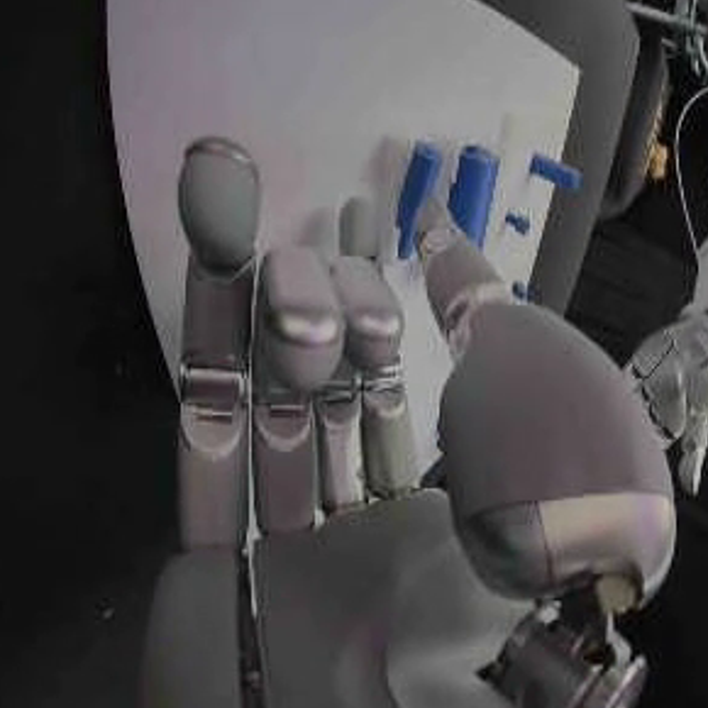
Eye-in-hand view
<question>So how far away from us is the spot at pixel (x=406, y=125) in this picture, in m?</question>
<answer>Roughly 0.145 m.</answer>
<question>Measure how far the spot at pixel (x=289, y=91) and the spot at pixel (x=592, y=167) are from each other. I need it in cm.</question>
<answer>approx 52.0 cm</answer>
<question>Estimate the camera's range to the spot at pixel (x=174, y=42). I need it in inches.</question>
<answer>That's 3.0 in.</answer>
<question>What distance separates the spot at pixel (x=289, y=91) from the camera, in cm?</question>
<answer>10.7 cm, roughly.</answer>
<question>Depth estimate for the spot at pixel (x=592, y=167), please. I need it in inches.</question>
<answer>Maybe 15.6 in.</answer>
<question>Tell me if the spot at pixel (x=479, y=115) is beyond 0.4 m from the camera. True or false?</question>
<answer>False.</answer>
